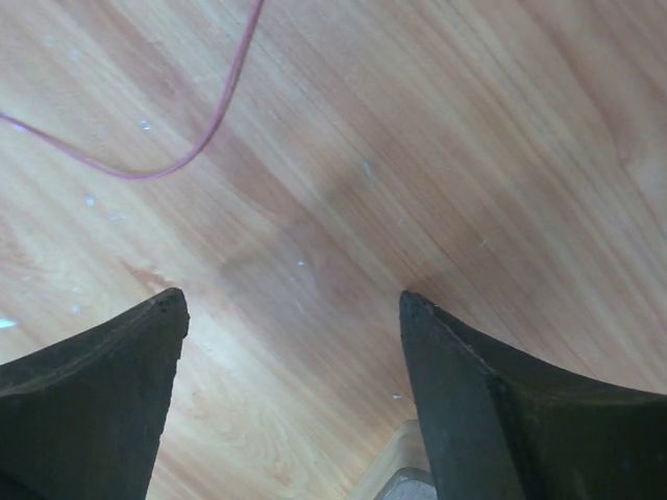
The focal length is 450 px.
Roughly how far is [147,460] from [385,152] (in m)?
0.106

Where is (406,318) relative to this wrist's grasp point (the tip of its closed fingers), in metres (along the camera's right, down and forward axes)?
(0.037, 0.006, 0.001)

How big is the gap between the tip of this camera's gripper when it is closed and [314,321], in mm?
19

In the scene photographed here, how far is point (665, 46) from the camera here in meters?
0.109

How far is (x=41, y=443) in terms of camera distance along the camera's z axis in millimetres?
68

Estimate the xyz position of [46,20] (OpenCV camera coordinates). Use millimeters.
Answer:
(-91, -73, 136)

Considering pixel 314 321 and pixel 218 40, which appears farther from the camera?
pixel 314 321

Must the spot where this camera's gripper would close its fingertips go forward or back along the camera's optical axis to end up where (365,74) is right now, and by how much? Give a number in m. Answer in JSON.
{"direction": "back", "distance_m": 0.024}

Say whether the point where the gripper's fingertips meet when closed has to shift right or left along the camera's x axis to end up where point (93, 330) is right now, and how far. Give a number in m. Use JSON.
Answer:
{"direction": "left", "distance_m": 0.043}

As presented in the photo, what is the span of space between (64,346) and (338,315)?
0.090m

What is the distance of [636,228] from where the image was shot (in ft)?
0.422

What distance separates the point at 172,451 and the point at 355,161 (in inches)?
6.73

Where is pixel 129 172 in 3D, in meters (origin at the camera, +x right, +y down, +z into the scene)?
(-0.072, -0.027, 0.153)

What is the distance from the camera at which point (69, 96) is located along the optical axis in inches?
5.72

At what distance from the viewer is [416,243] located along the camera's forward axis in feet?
0.471

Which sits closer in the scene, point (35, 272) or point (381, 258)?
point (381, 258)

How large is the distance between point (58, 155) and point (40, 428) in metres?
0.120

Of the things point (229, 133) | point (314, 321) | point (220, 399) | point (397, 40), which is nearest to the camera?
point (397, 40)

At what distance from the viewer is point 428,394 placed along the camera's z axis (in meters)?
0.122

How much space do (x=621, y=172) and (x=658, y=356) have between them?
0.063 m

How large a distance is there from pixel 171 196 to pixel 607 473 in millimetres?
142

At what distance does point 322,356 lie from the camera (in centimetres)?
17.1

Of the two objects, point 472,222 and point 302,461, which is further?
point 302,461

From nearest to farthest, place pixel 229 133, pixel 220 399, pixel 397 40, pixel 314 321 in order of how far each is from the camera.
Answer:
pixel 397 40
pixel 229 133
pixel 314 321
pixel 220 399

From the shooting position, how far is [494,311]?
14.8 centimetres

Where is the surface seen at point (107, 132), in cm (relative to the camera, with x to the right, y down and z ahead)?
(-7.7, -4.0, 14.8)

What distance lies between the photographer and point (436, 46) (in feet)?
0.389
